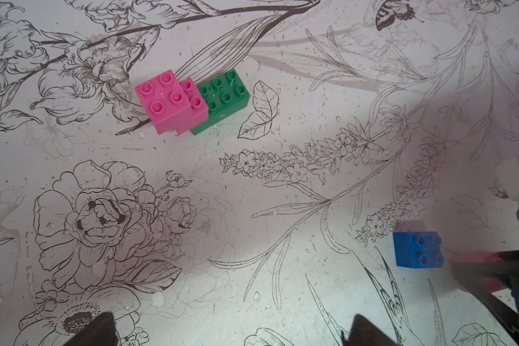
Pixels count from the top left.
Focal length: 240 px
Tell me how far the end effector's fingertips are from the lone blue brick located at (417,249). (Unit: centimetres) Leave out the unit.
21.4
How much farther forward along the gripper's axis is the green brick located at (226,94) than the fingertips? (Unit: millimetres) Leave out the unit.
175
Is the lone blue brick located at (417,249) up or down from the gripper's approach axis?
down
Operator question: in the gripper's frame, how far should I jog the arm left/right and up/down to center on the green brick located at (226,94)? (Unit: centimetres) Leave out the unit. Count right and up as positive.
-0.6, 6.6
